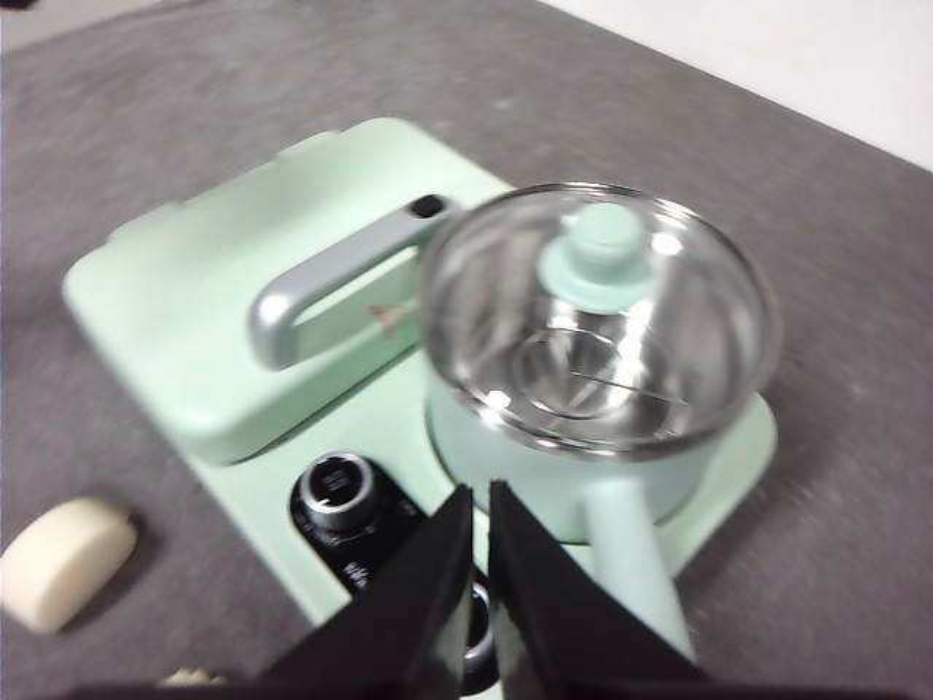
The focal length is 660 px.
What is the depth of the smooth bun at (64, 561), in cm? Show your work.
True size ≈ 5.0 cm
Opposite edges: (26, 526), (98, 592)
Apparent size = √((98 - 26)² + (592 - 526)²) = 98 px
Depth = focal length · true size / apparent size = 660 · 5.0 / 98 = 33.7 cm
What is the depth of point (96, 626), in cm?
34.1
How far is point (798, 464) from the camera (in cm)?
41.1
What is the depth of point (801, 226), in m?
0.555
